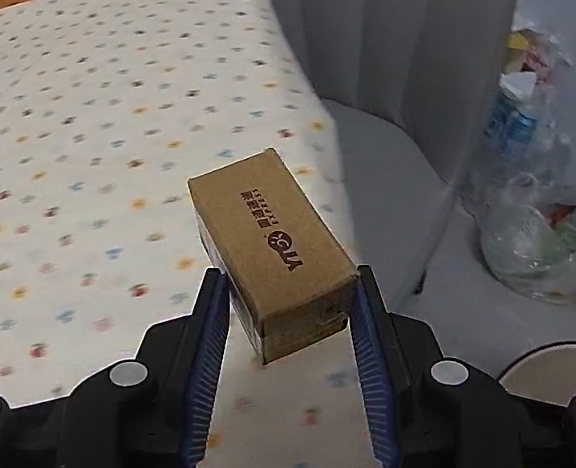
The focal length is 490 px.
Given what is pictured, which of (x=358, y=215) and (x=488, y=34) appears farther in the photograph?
(x=358, y=215)

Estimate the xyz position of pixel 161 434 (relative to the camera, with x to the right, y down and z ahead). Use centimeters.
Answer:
(-1.9, 3.2, 7.1)

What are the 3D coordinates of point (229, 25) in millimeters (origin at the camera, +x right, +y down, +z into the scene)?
(-50, -173, 384)

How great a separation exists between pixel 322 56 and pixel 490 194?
20.93 inches

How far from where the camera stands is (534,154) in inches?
37.80

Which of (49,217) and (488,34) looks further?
(488,34)

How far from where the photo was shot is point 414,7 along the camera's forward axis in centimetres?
61.6

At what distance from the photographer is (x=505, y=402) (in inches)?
2.78

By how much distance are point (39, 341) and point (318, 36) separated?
2.177ft

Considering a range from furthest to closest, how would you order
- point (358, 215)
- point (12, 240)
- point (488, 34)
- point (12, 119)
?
point (358, 215) → point (488, 34) → point (12, 119) → point (12, 240)

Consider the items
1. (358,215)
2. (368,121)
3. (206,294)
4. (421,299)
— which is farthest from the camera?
(421,299)

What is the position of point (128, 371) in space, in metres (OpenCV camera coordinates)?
(-0.027, 0.024, 0.079)

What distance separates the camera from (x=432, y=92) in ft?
2.101

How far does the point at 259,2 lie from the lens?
419 millimetres

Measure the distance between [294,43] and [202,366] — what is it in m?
0.740

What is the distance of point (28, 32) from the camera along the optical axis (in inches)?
16.64

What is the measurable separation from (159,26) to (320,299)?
1.186 feet

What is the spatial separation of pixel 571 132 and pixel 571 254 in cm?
33.5

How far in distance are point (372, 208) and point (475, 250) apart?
0.574m

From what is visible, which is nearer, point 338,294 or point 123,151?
point 338,294

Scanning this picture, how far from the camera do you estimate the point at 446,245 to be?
3.701 feet

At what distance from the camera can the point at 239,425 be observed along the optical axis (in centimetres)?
18.2

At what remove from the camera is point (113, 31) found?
0.395 m
